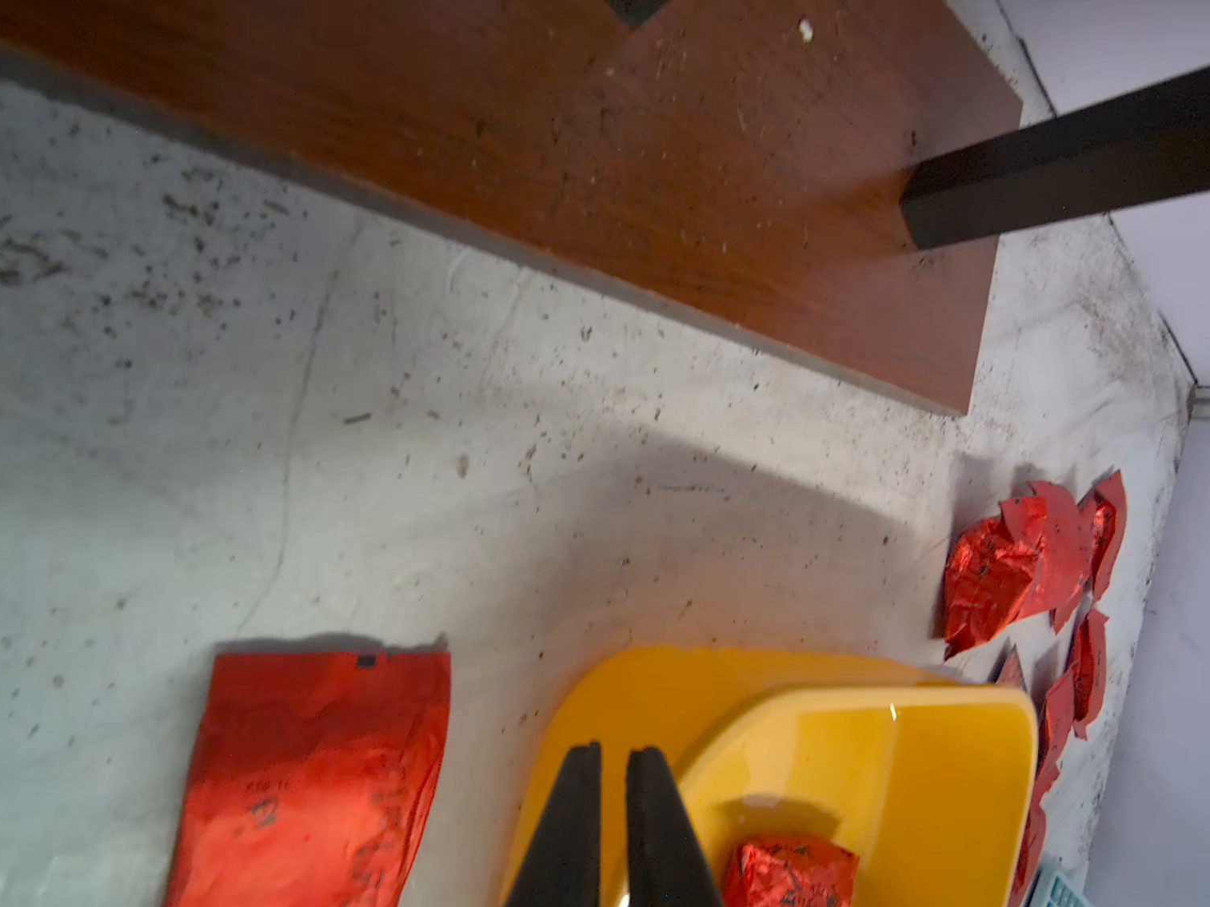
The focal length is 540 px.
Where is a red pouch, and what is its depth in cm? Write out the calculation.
Pixel: (317, 753)
Endpoints: (188, 781), (421, 832)
Size in pixels = √((421 - 188)² + (832 - 781)²) = 239 px
Physical size ≈ 5.5 cm
Depth = focal length · physical size / size in pixels = 540 · 5.5 / 239 = 12.4 cm
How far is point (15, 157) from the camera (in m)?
0.10
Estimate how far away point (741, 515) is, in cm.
21.5
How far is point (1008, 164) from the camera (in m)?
0.19
